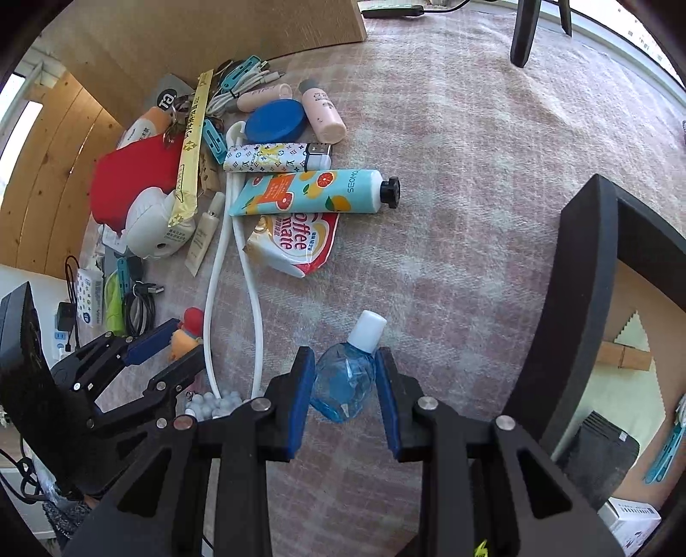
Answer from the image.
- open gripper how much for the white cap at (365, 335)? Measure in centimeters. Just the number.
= 1.3
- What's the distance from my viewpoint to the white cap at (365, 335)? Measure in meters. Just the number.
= 0.117
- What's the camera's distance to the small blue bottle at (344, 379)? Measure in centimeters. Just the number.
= 11.3
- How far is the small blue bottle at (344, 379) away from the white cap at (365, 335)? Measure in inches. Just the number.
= 0.9
